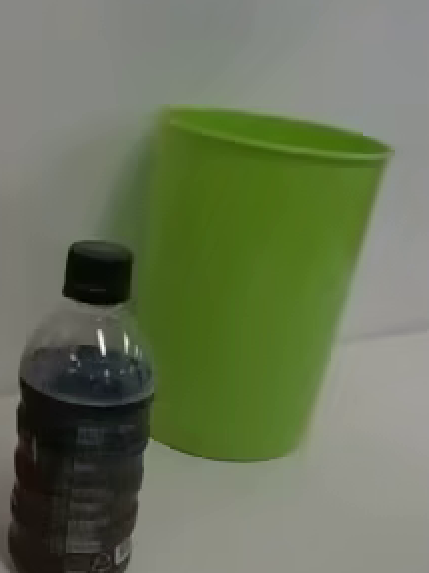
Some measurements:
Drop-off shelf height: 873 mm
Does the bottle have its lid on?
Yes, there is a lid on top of the bottle.
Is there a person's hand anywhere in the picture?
No, no hand is visible.
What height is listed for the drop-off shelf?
The drop-off shelf height is listed as 873 mm.
From this vantage point, how far off is the spot at pixel x=361, y=143 (cm)?
60 cm.
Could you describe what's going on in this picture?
A clear plastic bottle of dark liquid with a black cap stands in the foreground at the lower left. Behind it is a bright green, open-topped bin. Both are on a pale surface in front of a plain, light wall.
depth from camera for the bottle located at x=83, y=431
Measure in cm.
36 cm.
how far away is the spot at pixel x=335, y=107 from the camera in this shot
Measure in cm.
70 cm.
